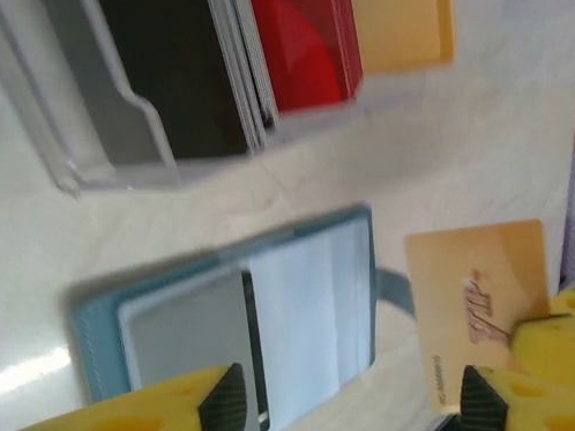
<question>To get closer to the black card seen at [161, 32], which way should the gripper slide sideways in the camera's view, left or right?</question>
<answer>left</answer>
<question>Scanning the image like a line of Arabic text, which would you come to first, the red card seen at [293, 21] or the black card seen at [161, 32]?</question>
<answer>the red card</answer>
